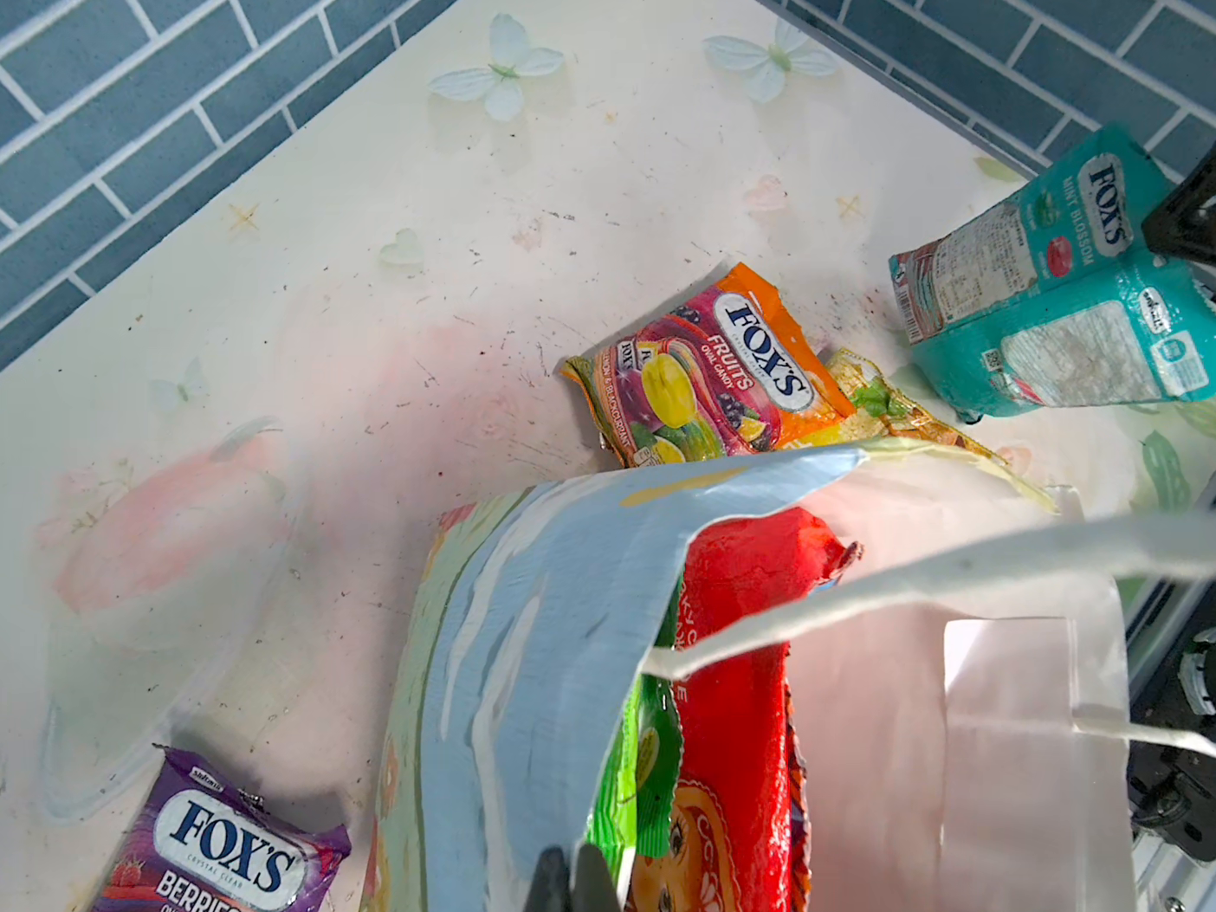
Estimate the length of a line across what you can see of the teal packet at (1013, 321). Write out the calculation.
True span ≈ 14.5 cm
Edge pixels: (915, 363), (1167, 258)
Span in the image = sqrt((1167 - 915)^2 + (363 - 258)^2) = 273 px
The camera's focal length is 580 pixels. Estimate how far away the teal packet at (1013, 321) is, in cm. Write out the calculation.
Distance from the camera = focal length * true span / span in the image = 580 * 14.5 / 273 = 30.8 cm
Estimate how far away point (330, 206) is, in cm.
46.9
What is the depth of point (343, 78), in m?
0.512
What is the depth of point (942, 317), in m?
0.368
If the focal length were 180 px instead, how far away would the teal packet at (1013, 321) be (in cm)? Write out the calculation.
Distance from the camera = focal length * true span / span in the image = 180 * 14.5 / 273 = 9.6 cm
